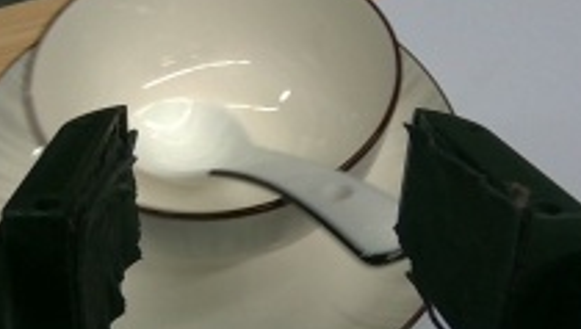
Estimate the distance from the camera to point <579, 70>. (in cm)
28.6
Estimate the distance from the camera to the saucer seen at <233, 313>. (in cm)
20.2
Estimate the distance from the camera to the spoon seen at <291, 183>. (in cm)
14.7
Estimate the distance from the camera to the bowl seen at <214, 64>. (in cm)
22.7
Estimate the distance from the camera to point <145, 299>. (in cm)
20.4
